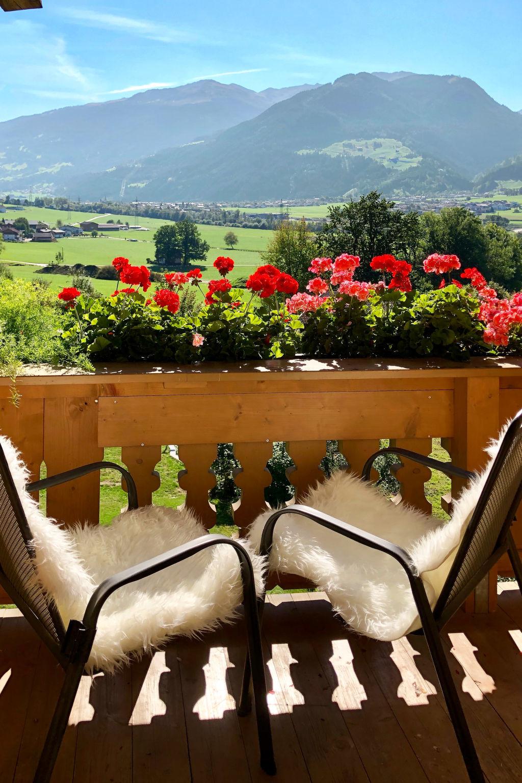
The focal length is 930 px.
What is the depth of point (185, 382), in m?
3.223
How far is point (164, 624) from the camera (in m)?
2.483
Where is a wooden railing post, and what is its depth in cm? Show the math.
Pixel: (474, 455)
Endpoints: (472, 377), (481, 610)
Size in the image = sqrt((481 - 472)^2 + (610 - 377)^2) = 233 px
Real size ≈ 84.1 cm
Depth = focal length * real size / size in the image = 930 * 84.1 / 233 = 335.7 cm
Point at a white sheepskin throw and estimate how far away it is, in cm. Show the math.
Pixel: (361, 565)
Endpoints: (257, 550), (457, 546)
Size in the image = sqrt((457 - 257)^2 + (550 - 546)^2) = 200 px
Real size ≈ 60.4 cm
Depth = focal length * real size / size in the image = 930 * 60.4 / 200 = 280.9 cm
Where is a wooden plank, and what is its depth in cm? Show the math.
Pixel: (273, 416)
Endpoints: (98, 423), (451, 413)
Size in the image = sqrt((451 - 98)^2 + (423 - 413)^2) = 353 px
Real size ≈ 126.3 cm
Depth = focal length * real size / size in the image = 930 * 126.3 / 353 = 332.7 cm
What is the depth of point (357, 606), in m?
2.605
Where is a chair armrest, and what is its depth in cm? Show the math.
Pixel: (160, 566)
Endpoints: (92, 596), (243, 547)
Size in the image = sqrt((243 - 92)^2 + (596 - 547)^2) = 159 px
Real size ≈ 40.6 cm
Depth = focal length * real size / size in the image = 930 * 40.6 / 159 = 237.5 cm
